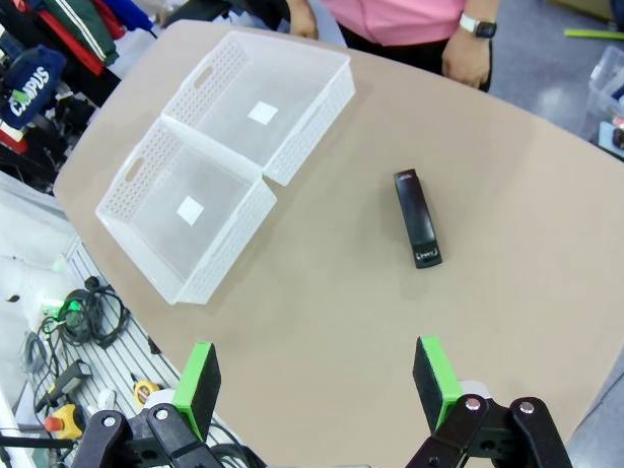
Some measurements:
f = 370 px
- Between the point at <265, 106> and the point at <598, 453>, how far is it, in millimeters?
= 1501
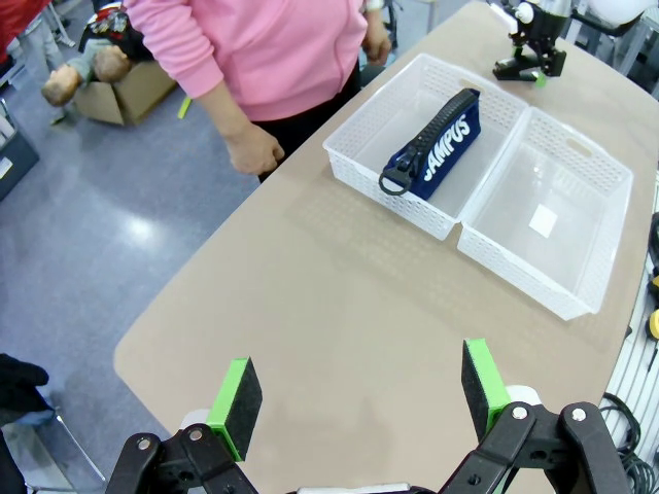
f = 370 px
- Between the point at <553, 343> and the point at <440, 389>, how far is it, in millimeters?
= 175
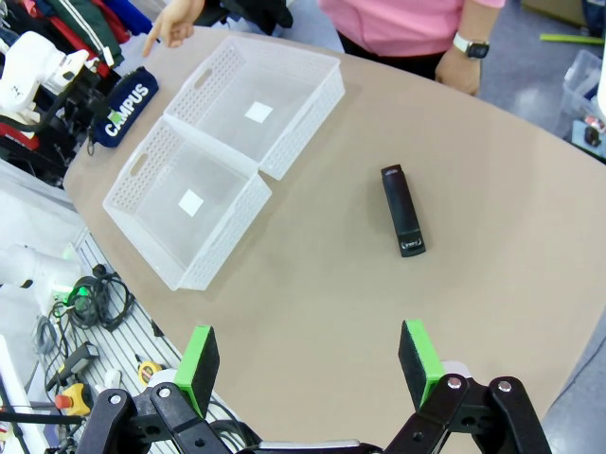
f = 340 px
- Between the point at <105, 239> and the point at <337, 249>, how far is it, in millimeters?
= 522
